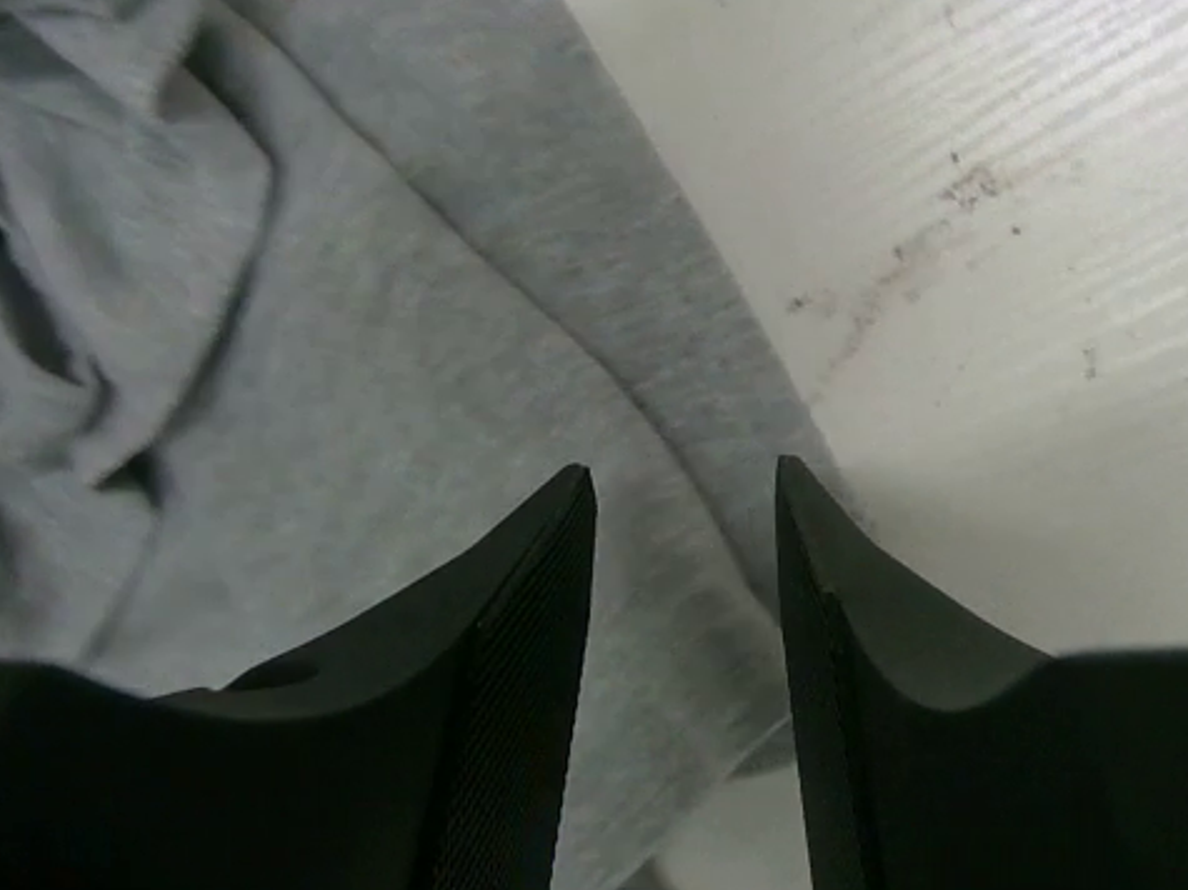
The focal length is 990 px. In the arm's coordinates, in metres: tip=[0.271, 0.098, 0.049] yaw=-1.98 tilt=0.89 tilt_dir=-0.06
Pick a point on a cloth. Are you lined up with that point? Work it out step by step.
Cloth: at (306, 248)
Going straight down, the gripper lands at: (759, 451)
Gap right in the image: about -0.098 m
Gap up in the image: about 0.040 m
Image right, in the arm's axes = (cos(yaw), sin(yaw)) = (cos(-1.98), sin(-1.98)) = (-0.398, -0.917)
Image up, in the arm's axes = (-sin(yaw), cos(yaw)) = (0.917, -0.398)
Move = gap right * image right + gap up * image up = -0.098 * (-0.398, -0.917) + 0.040 * (0.917, -0.398) = (0.076, 0.074) m
Goal = tip + move = (0.271, 0.098) + (0.076, 0.074) = (0.347, 0.172) m
Length of the move = sqrt(0.076^2 + 0.074^2) = 0.106 m
Lined up (within 0.02 m)? 0.106 >= 0.02, so no
